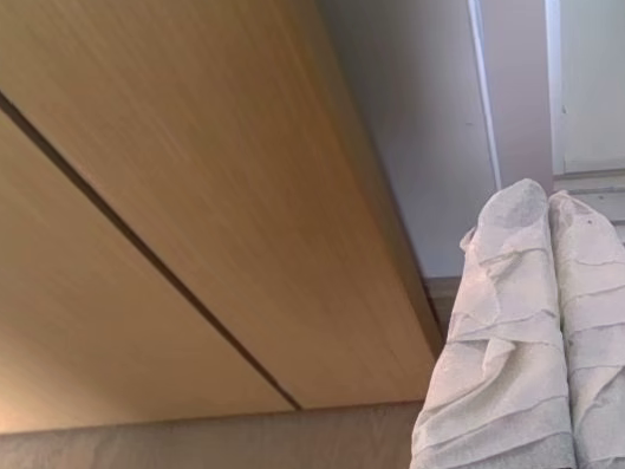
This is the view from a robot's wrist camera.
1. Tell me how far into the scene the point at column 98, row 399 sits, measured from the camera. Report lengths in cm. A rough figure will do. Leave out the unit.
76
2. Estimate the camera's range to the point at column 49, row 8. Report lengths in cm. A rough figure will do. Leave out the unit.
34
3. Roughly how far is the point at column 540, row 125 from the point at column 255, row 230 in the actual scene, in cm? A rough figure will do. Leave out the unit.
24
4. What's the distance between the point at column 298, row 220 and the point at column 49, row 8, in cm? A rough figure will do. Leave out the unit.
18
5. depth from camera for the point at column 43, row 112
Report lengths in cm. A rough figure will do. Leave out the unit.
40
